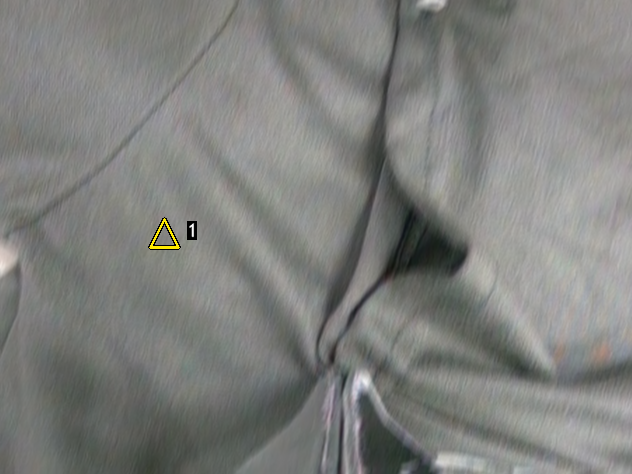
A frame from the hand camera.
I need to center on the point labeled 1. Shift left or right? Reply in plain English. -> My answer: left.
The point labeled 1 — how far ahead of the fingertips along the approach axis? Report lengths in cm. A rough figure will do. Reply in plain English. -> Still 2 centimeters.
